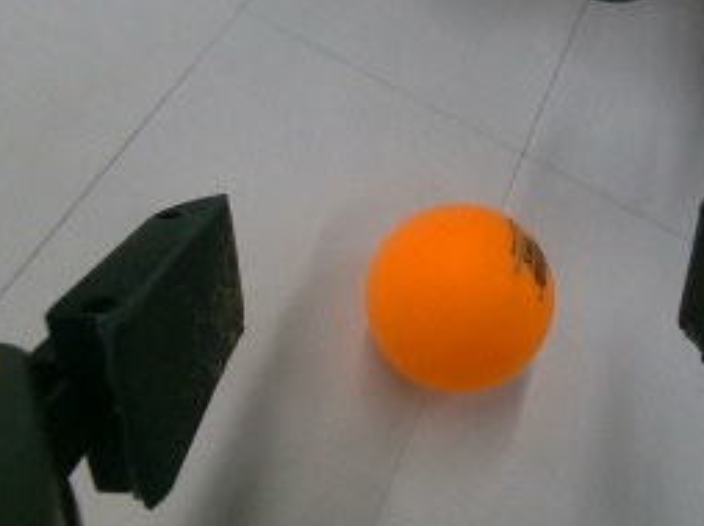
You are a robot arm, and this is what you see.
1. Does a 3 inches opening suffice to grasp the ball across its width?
yes
